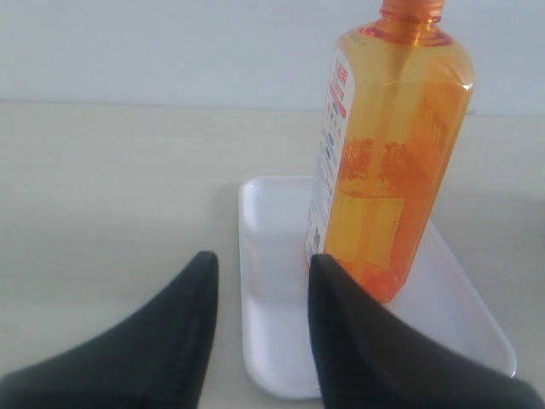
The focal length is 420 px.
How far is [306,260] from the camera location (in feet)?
1.28

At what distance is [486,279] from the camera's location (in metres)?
0.38

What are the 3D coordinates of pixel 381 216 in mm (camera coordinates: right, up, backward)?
(79, -22, -299)

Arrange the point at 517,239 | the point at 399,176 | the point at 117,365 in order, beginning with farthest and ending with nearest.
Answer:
the point at 517,239
the point at 399,176
the point at 117,365

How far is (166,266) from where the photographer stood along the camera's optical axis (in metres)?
0.38

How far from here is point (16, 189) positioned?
1.539ft

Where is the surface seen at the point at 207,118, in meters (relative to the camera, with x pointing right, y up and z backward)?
(-0.098, 0.105, -0.655)

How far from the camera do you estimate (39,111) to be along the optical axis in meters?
0.65

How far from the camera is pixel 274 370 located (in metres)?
0.30

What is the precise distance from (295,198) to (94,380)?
16.39 inches

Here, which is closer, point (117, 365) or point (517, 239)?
point (117, 365)

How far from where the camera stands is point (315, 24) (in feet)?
2.01

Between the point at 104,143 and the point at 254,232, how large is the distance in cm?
27.3

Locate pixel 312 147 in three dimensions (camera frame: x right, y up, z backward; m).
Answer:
(0.059, 0.052, -0.584)

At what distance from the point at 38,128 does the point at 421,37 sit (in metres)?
0.54

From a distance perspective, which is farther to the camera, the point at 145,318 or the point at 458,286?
the point at 458,286

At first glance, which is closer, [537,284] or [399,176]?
[399,176]

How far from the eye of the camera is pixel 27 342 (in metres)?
0.31

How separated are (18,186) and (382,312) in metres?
0.49

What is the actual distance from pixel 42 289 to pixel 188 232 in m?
0.13

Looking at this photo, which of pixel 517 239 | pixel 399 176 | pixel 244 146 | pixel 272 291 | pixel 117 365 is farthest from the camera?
pixel 244 146

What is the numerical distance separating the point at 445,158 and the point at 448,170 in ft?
0.96

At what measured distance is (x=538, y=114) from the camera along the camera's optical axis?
27.85 inches
